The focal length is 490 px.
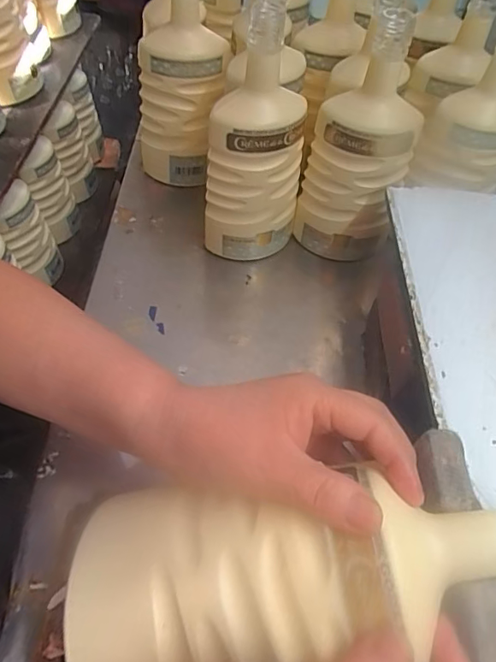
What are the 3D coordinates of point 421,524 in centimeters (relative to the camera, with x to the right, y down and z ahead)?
(8.7, 9.6, 25.0)

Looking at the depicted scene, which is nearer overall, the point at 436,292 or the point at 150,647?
the point at 150,647

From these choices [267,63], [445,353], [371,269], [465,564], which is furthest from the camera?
[371,269]

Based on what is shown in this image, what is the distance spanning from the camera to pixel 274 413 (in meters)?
0.258

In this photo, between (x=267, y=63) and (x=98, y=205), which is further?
(x=98, y=205)

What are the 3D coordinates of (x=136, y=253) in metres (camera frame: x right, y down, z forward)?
(-0.128, -0.090, 0.555)

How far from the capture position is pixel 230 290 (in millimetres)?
541

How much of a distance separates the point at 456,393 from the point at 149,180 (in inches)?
18.34

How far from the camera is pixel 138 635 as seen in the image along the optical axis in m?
0.243

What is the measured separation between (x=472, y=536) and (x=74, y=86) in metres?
0.933

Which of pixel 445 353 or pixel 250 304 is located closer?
pixel 445 353

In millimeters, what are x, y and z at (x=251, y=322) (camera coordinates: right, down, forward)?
(4, -10, 509)

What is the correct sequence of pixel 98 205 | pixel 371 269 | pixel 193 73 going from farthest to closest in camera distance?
pixel 98 205, pixel 371 269, pixel 193 73

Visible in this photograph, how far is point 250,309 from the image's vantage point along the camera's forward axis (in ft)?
1.720

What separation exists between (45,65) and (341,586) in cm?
79.0

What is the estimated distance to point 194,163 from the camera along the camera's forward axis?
59.3 centimetres

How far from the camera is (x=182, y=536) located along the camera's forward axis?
0.844 feet

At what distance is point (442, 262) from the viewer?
41.0cm

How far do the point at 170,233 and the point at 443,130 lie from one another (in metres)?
0.322

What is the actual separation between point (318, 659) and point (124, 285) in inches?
15.45

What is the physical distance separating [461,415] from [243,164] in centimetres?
29.1

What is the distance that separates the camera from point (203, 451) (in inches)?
10.04

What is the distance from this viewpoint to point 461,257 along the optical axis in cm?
41.8
